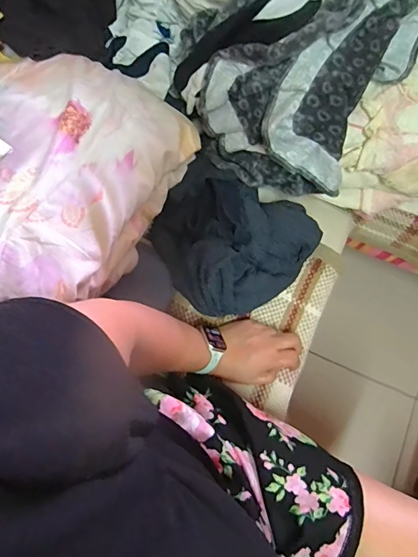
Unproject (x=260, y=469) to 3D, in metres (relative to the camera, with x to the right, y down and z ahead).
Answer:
(0.058, 0.216, 0.484)

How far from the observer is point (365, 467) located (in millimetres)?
955

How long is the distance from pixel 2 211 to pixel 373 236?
63.5 cm

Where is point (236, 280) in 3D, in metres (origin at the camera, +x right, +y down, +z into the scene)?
(0.041, 0.002, 0.613)

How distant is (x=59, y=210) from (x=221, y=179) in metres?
0.250

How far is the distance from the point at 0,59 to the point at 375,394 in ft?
3.177

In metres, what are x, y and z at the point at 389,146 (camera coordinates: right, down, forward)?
(0.250, -0.183, 0.579)

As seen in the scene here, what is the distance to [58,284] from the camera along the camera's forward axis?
470mm

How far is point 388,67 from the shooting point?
554 mm

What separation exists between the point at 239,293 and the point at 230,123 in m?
0.244

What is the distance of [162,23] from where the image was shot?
0.700m

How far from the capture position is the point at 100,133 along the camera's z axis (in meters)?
0.514

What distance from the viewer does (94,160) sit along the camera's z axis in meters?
0.509

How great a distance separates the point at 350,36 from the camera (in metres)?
0.497

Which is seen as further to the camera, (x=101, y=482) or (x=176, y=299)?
(x=176, y=299)

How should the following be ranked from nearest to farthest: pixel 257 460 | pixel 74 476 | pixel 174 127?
pixel 74 476
pixel 257 460
pixel 174 127

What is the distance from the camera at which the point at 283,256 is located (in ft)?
2.040

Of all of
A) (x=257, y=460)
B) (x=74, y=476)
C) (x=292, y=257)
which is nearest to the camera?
(x=74, y=476)

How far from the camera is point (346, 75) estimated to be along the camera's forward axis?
1.664 feet

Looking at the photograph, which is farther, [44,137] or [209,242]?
[209,242]

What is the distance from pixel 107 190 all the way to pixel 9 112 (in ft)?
0.559

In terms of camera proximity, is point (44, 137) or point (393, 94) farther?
point (393, 94)

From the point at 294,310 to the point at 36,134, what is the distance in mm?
439
